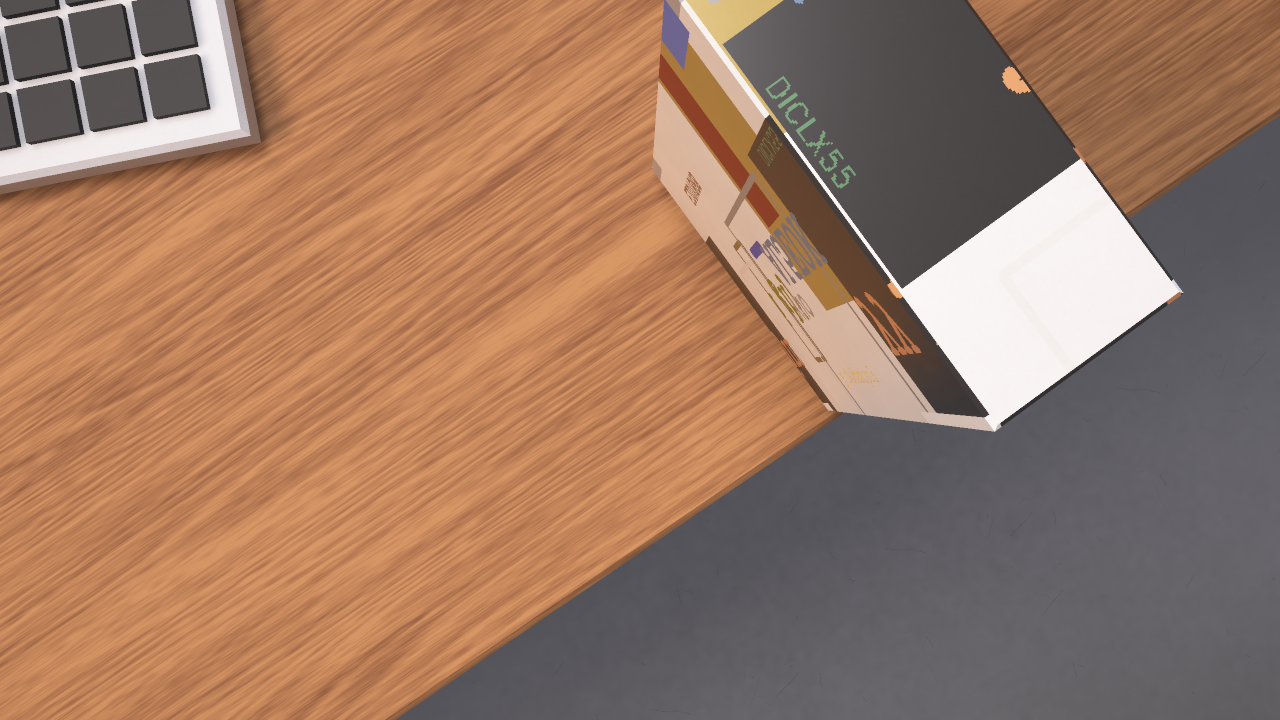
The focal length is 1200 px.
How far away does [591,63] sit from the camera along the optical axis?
369 mm

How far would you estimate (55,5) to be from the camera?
352 mm

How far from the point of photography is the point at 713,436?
0.367 metres

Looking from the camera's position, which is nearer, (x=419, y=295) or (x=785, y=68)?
(x=785, y=68)

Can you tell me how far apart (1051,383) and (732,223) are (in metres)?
0.117

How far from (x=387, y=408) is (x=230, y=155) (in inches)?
3.61

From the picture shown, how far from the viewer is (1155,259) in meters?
0.196

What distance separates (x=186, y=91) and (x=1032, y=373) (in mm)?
264

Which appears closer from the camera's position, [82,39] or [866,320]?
[866,320]

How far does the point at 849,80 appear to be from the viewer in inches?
7.72

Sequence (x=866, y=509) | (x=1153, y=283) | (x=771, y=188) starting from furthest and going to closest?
(x=866, y=509) > (x=771, y=188) > (x=1153, y=283)

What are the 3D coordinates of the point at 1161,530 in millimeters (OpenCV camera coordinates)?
(515, 168, 1182)

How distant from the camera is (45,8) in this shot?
35.2 cm

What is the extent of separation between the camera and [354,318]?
0.367 metres

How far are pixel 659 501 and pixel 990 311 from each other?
0.186 meters

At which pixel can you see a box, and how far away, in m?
[896, 203], 0.196 m

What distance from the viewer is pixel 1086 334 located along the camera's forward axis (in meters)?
0.195

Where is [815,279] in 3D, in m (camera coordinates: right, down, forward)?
(0.036, -0.017, 0.248)
